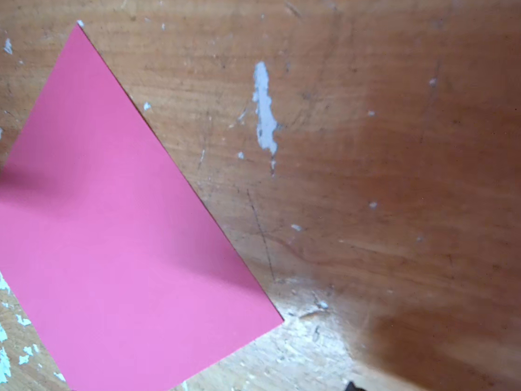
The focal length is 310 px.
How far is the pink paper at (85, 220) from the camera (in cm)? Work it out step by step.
Actual span ≈ 14.5 cm
Edge pixels: (23, 127), (190, 376)
Span in pixels = √((190 - 23)² + (376 - 127)²) = 300 px
Distance from the camera = focal length × actual span / span in pixels = 310 × 14.5 / 300 = 15.0 cm
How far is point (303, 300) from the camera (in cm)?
11.5
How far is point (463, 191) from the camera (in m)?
0.087
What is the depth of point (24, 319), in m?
0.201
